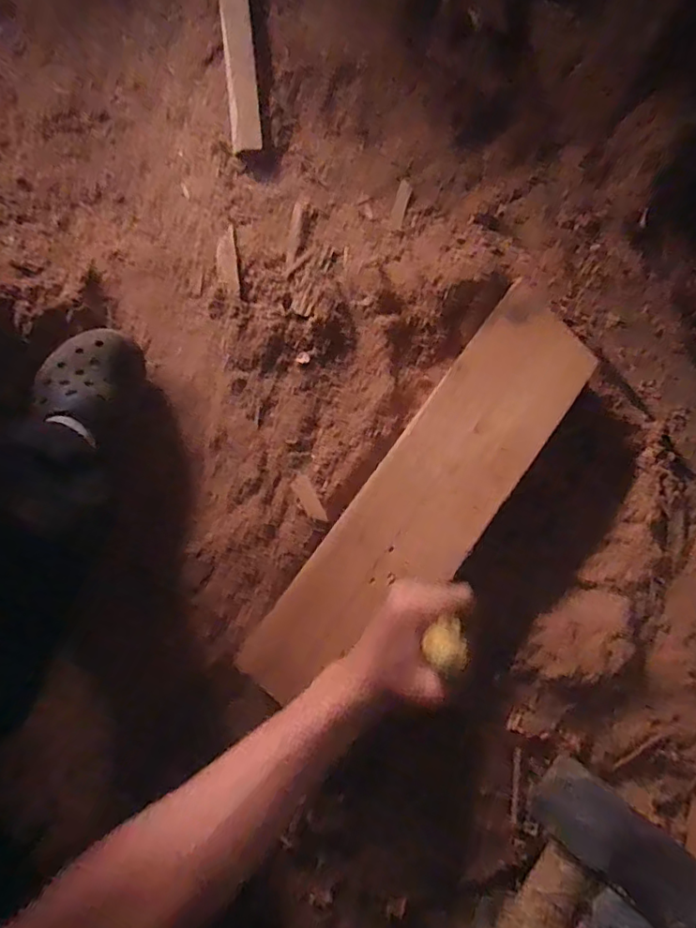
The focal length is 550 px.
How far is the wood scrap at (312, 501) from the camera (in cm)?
58.8
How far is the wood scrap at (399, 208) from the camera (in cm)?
69.6
